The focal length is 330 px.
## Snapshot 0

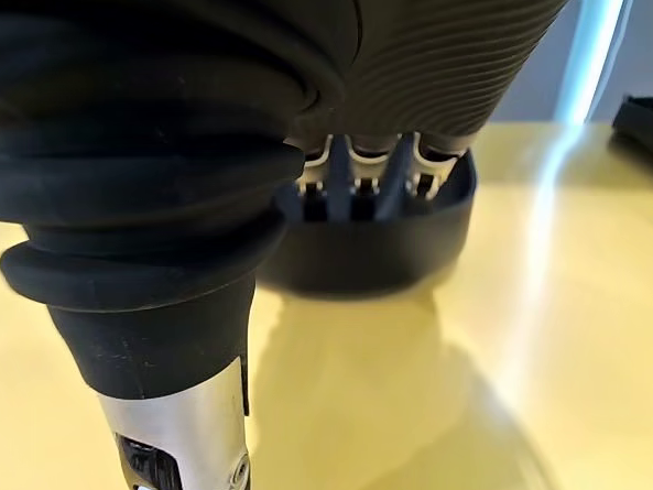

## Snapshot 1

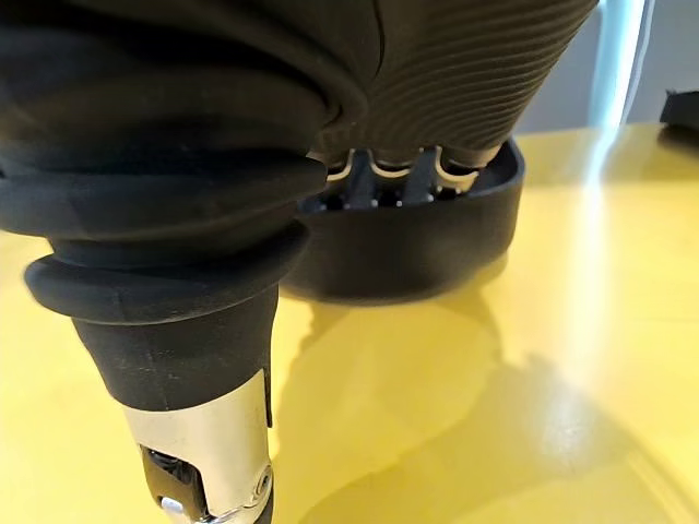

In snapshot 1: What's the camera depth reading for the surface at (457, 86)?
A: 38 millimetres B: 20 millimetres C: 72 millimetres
C
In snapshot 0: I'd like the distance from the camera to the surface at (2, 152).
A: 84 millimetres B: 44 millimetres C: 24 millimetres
B
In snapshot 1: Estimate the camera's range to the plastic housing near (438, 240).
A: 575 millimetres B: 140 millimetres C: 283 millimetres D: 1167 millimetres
B
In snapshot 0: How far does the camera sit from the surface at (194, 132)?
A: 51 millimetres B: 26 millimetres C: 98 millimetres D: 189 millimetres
A
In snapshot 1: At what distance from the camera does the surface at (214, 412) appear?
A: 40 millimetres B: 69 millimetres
B
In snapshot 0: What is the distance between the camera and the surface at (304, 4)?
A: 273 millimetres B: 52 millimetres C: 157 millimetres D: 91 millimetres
B
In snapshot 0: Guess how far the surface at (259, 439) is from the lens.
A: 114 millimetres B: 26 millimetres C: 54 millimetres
A
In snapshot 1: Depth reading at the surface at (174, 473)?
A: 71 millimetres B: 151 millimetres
A
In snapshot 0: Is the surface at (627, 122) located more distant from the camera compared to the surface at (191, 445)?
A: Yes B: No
A
